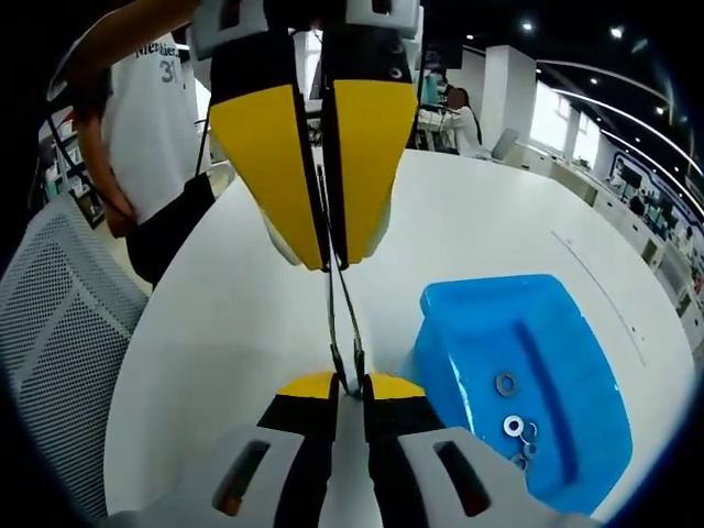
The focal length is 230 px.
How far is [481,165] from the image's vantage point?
1.891 ft

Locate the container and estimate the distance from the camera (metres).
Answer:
(549, 330), 0.127 metres

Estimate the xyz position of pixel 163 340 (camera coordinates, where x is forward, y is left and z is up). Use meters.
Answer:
(0.137, 0.157, -0.059)

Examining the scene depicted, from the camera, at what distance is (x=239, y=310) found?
16.9 centimetres

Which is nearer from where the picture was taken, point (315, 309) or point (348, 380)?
point (348, 380)

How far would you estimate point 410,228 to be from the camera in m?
0.269

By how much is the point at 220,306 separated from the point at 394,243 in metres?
0.181

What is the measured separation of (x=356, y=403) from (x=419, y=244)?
0.576 feet

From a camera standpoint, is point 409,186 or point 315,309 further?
point 409,186

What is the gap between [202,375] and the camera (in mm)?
123

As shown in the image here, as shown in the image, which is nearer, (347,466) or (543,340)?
(347,466)

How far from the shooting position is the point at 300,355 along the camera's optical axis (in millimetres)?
144

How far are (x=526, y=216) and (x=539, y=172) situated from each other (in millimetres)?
2987

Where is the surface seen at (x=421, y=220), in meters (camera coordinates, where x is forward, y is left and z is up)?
(0.285, -0.086, 0.061)

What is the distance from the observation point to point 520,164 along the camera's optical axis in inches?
108.85

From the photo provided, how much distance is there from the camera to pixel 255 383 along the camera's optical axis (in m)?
0.126

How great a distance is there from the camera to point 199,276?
196 mm

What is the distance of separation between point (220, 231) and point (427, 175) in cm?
38.9

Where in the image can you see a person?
(142, 103)
